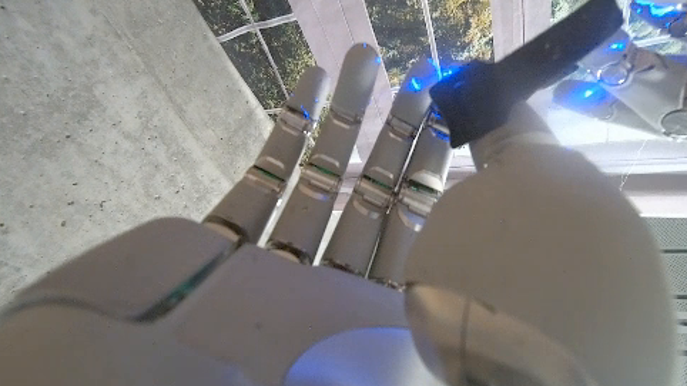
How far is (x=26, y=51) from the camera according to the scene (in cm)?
50.6

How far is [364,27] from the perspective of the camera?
25.33 inches

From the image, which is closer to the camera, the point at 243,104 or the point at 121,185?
the point at 121,185

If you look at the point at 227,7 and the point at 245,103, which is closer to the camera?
the point at 227,7

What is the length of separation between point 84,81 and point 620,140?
0.994 meters

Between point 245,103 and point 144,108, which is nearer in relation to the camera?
point 144,108

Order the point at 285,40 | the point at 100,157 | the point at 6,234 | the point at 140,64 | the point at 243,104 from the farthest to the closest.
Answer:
the point at 243,104
the point at 285,40
the point at 140,64
the point at 100,157
the point at 6,234

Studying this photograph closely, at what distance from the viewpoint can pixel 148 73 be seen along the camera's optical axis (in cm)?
65.6

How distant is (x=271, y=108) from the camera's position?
2.927 ft

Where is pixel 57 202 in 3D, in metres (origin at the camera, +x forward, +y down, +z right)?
(0.529, 0.013, -0.411)

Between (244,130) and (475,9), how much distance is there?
1.992 feet

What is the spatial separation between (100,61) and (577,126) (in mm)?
896

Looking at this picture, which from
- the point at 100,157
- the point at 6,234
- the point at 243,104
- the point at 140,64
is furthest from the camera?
the point at 243,104

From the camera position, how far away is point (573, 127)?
621 mm

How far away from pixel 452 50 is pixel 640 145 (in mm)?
444

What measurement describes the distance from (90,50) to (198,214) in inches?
12.57

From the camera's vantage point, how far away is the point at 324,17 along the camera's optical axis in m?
0.659

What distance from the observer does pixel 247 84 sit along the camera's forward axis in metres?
0.861

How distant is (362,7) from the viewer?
61.9cm

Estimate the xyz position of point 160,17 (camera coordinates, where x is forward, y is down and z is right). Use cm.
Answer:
(68.0, -31.8, -35.2)

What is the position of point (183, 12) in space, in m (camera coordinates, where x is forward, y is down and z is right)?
(0.727, -0.354, -0.332)

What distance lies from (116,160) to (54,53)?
0.523ft

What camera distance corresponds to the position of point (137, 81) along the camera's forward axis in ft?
2.085
